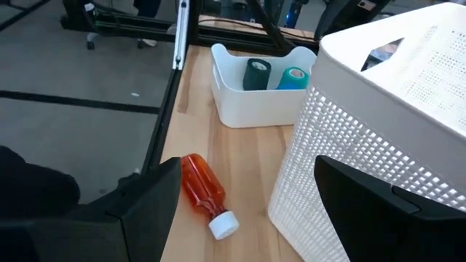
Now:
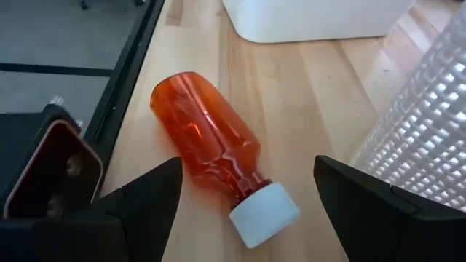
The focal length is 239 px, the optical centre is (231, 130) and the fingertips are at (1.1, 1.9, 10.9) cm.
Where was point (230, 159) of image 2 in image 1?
[210, 200]
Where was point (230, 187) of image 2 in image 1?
[210, 212]
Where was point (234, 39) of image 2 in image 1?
[218, 124]
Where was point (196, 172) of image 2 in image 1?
[195, 205]
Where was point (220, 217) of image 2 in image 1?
[204, 227]
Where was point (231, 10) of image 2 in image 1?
[217, 105]
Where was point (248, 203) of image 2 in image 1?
[217, 219]
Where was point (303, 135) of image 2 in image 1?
[249, 188]
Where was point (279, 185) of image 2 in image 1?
[231, 212]
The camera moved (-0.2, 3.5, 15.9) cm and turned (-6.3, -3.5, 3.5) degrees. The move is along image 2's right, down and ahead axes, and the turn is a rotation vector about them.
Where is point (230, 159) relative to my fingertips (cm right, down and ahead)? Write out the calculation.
Same point in image 1: (210, 200)
Lens distortion: small, but the point shifts too little to triangulate reliably
Depth ≈ 12.0 cm
Right of the camera = (x - centre x) · depth / focal length = (230 - 231) · 12.0 / 239 = -0.1 cm
Down from the camera = (y - centre y) · depth / focal length = (159 - 130) · 12.0 / 239 = 1.5 cm
Offset = (right, down, depth) - fingertips = (-0.1, 1.5, 12.0) - (1.1, 1.9, 10.9) = (-1.2, -0.4, 1.1) cm
Between the fingers? maybe
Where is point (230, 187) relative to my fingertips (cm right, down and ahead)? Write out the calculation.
Same point in image 1: (210, 212)
Lens distortion: small
Without the rotation = (210, 212) rotated by (6.3, 3.5, -3.5) degrees = (229, 184)
Shift in y = 184 - 187 = -3 px, too small to triangulate
Depth ≈ 11.8 cm
Right of the camera = (x - centre x) · depth / focal length = (230 - 231) · 11.8 / 239 = 0.0 cm
Down from the camera = (y - centre y) · depth / focal length = (187 - 130) · 11.8 / 239 = 2.8 cm
Offset = (right, down, depth) - fingertips = (0.0, 2.8, 11.8) - (1.1, 1.9, 10.9) = (-1.1, 0.9, 0.9) cm
Between the fingers? maybe
